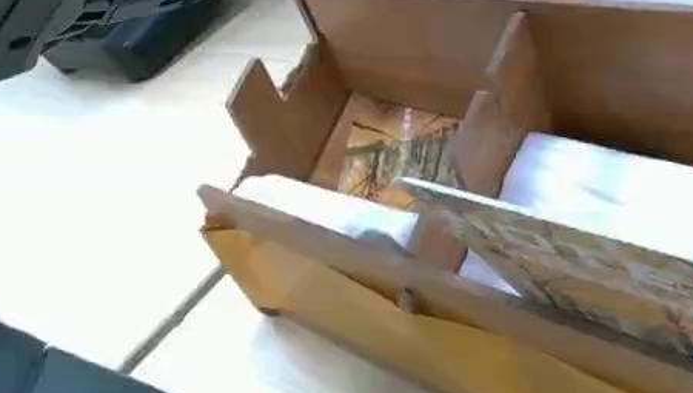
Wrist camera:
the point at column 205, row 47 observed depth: 21.9 inches
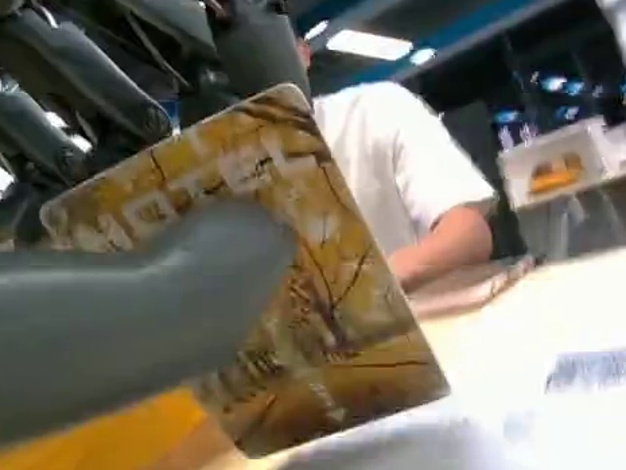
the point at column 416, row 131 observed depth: 35.2 inches
